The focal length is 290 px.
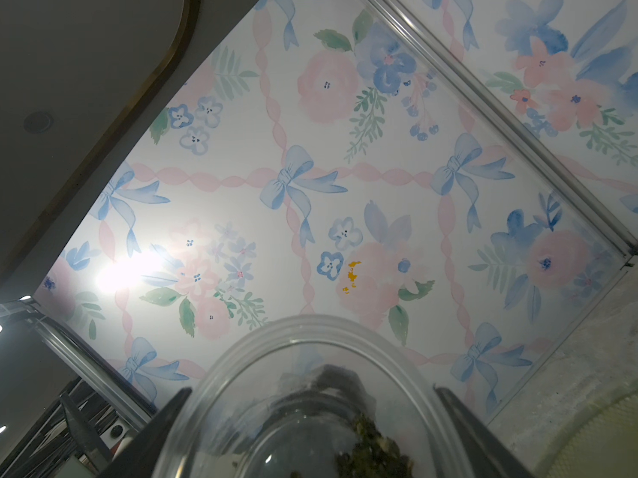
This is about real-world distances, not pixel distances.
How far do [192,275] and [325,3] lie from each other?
623 mm

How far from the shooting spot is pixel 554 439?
0.227 meters

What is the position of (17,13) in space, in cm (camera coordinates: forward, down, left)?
(113.2, -82.4, 117.5)

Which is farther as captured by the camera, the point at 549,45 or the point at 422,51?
the point at 422,51

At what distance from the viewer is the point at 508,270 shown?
66.6 cm

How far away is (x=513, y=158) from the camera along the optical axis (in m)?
0.654

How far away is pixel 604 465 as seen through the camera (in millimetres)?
212

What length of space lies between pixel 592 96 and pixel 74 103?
2.056 meters

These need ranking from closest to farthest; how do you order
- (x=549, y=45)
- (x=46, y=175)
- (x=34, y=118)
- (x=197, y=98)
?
1. (x=549, y=45)
2. (x=197, y=98)
3. (x=34, y=118)
4. (x=46, y=175)

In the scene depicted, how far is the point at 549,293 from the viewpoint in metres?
0.670

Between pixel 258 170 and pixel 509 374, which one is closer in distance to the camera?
pixel 258 170

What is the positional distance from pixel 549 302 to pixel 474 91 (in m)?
0.485

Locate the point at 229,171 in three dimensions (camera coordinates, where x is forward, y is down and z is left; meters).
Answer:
(0.618, -0.134, 0.191)

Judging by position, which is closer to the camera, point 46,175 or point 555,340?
point 555,340

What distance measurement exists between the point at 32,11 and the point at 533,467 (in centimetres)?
191.7

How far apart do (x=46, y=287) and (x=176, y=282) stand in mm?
304

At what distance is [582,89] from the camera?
470 mm

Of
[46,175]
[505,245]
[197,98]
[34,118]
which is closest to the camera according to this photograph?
[197,98]

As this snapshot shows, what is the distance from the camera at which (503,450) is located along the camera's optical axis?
0.066m

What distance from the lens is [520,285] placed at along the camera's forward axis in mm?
668

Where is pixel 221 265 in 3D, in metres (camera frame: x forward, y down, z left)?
(0.632, 0.054, 0.215)

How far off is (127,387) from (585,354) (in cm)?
96.3

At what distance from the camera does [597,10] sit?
38.5cm
